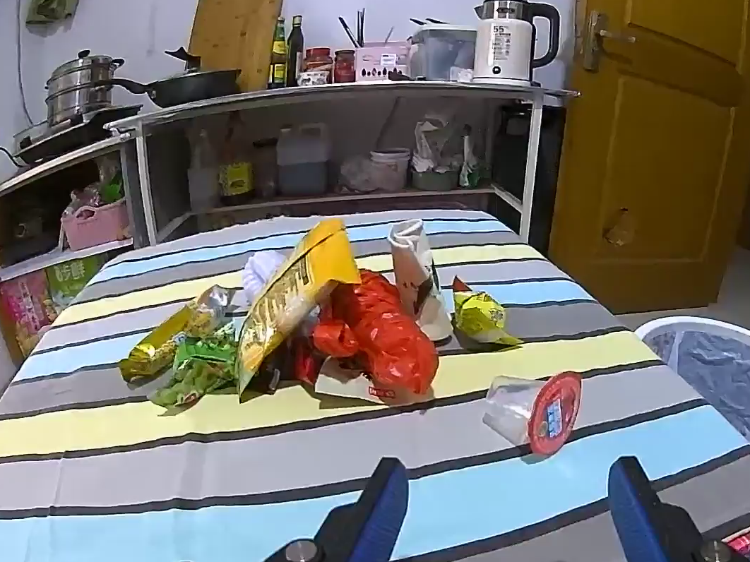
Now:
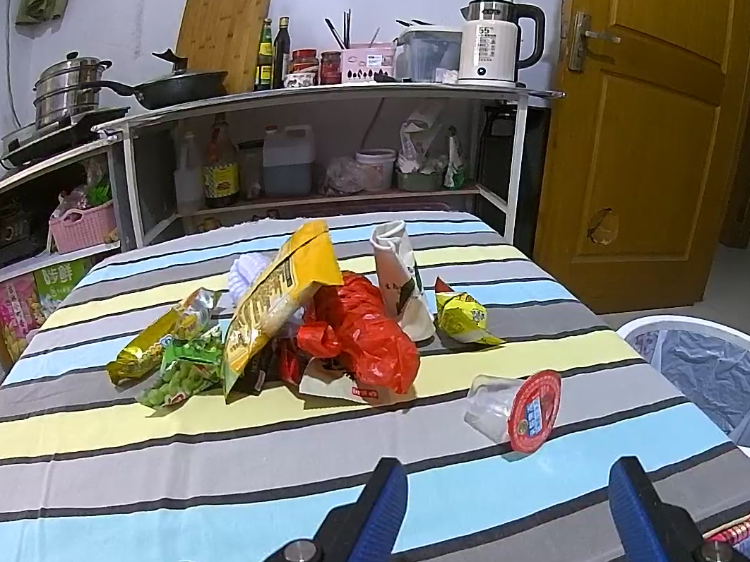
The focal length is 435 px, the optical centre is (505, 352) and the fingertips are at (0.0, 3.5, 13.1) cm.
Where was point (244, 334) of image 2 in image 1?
[259, 333]
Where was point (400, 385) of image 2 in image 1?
[419, 385]
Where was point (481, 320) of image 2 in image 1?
[500, 319]
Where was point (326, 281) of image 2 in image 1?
[343, 279]
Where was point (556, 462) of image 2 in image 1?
[575, 464]
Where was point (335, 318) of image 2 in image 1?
[353, 317]
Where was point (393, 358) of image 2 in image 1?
[411, 358]
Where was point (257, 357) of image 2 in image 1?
[272, 356]
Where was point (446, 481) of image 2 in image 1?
[465, 482]
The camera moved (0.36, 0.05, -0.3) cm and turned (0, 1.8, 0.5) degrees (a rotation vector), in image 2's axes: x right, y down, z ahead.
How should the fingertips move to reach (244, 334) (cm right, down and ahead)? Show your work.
In image 1: (259, 333)
Lens distortion: too large to triangulate
Depth ≈ 23.3 cm
Right of the camera ≈ -16.0 cm
Down from the camera ≈ -1.1 cm
From the fingertips = (right, down, depth) - fingertips = (-16.0, -1.1, 23.3) - (0.0, 3.5, 13.1) = (-16.0, -4.6, 10.2) cm
Would the fingertips close on that exact spot? no
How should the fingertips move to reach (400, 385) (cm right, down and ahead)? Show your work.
In image 1: (419, 385)
Lens distortion: small
Without the rotation = (419, 385) rotated by (0, -1.8, -0.5) degrees = (405, 386)
Disparity in x = 405 - 400 = 5 px, too small to triangulate
Depth ≈ 23.5 cm
Right of the camera = (x - centre x) * depth / focal length = (400 - 505) * 23.5 / 435 = -5.7 cm
Down from the camera = (y - centre y) * depth / focal length = (385 - 352) * 23.5 / 435 = 1.8 cm
From the fingertips = (right, down, depth) - fingertips = (-5.7, 1.8, 23.5) - (0.0, 3.5, 13.1) = (-5.7, -1.7, 10.4) cm
Would the fingertips close on that exact spot? no
